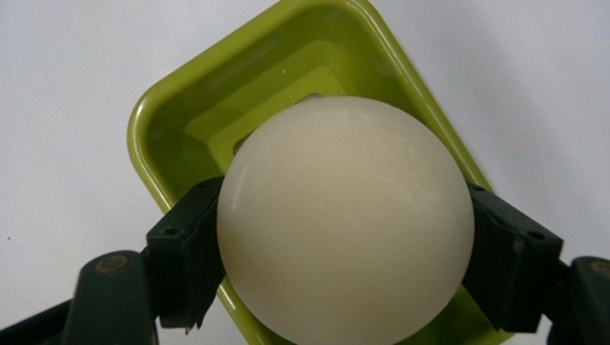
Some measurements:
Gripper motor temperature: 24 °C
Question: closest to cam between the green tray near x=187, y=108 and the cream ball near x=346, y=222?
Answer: The cream ball.

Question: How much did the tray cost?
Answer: The photo can't show that.

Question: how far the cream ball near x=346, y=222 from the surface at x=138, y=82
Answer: ~4.4 inches.

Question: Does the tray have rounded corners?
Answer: Yes, they're rounded.

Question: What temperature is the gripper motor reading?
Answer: It reads 24 °C.

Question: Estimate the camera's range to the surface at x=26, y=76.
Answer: ~5.3 inches.

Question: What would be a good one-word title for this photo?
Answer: Grasp

